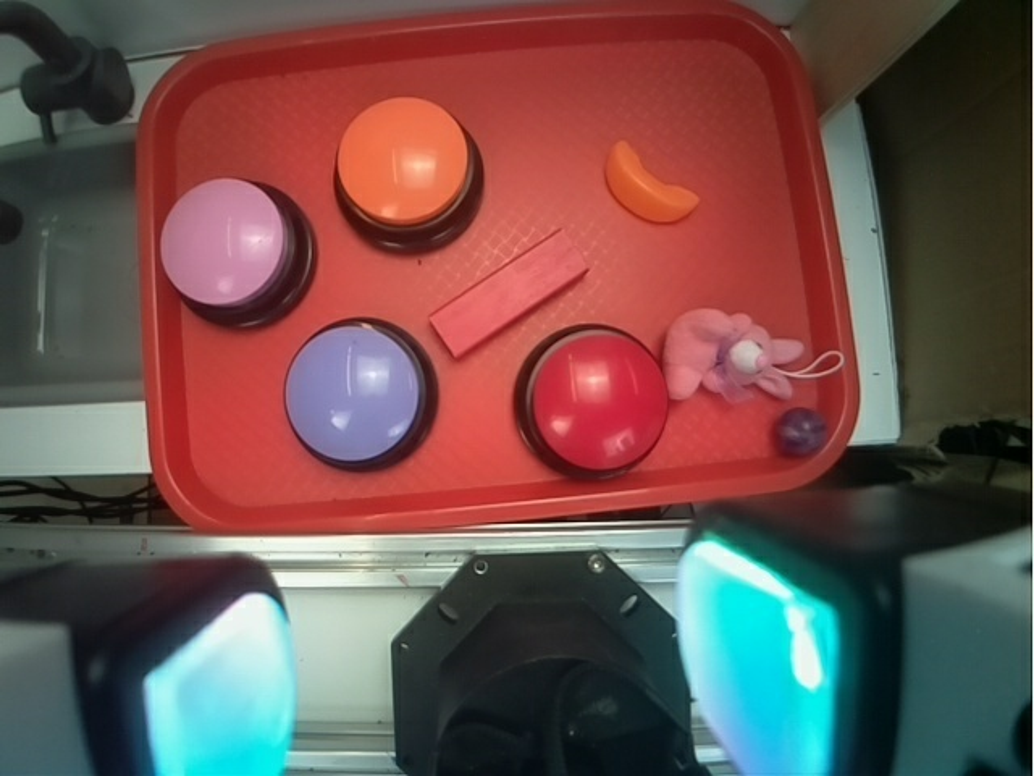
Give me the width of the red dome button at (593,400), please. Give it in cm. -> 7.9
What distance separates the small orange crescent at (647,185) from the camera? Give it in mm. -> 306
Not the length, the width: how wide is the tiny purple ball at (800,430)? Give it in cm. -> 2.9
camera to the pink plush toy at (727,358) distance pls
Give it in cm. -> 29.1
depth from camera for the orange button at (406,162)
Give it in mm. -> 277
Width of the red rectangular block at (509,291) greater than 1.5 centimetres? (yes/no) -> Yes.
